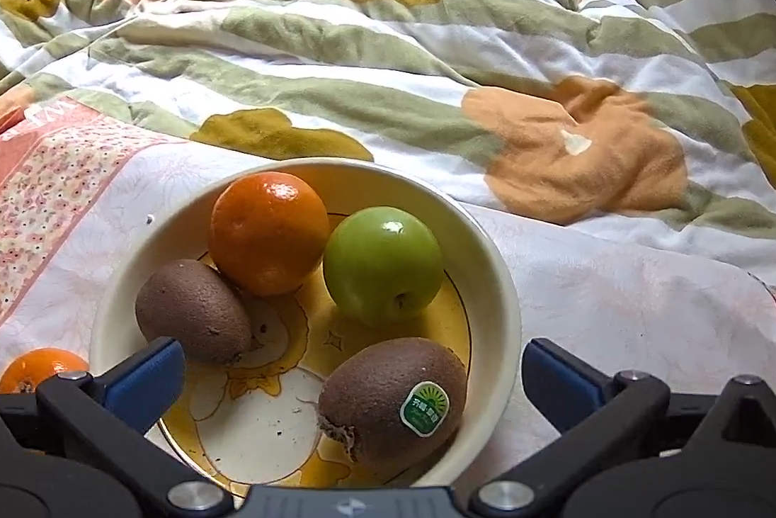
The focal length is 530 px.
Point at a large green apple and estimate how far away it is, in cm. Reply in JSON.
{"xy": [382, 266], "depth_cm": 22.7}
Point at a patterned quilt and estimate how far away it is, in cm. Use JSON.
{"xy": [590, 83], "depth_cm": 62.8}
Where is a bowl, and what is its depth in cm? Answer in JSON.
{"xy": [244, 423], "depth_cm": 22.9}
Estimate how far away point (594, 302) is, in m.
0.256
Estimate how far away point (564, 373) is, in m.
0.107
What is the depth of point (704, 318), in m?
0.237
